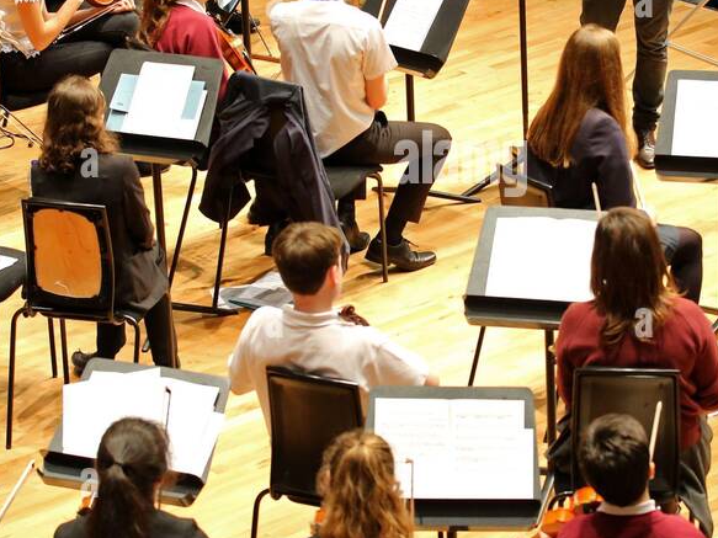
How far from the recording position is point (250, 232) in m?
7.65

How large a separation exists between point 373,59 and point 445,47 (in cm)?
49

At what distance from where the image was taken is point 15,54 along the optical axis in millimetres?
7552

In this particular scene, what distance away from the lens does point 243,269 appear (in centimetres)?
733

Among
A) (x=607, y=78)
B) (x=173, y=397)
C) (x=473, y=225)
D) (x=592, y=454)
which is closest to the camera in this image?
(x=592, y=454)

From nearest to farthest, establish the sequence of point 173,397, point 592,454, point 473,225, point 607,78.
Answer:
point 592,454 < point 173,397 < point 607,78 < point 473,225

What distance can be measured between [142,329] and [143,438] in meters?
2.79

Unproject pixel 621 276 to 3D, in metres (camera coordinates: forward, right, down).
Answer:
(4.81, 0.66, 0.02)

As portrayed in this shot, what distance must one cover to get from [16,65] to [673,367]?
3600 mm

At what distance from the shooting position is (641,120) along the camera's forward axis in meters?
7.88

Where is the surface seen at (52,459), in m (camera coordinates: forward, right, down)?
(5.01, -0.79, 0.49)

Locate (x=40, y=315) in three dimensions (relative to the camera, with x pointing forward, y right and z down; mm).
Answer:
(6888, -1131, 165)

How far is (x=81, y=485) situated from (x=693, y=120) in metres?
2.41

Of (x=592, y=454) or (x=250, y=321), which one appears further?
(x=250, y=321)

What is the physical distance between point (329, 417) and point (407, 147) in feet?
7.45

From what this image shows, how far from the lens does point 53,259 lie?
606 centimetres

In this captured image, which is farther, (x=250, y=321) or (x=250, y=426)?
(x=250, y=426)

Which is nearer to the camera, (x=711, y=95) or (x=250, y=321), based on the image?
(x=250, y=321)

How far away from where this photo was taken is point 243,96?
6545 millimetres

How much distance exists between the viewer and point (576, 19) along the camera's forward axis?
940 cm

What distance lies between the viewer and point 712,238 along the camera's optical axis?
7324 millimetres

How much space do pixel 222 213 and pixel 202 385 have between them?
1.94 meters

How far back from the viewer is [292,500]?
528 cm
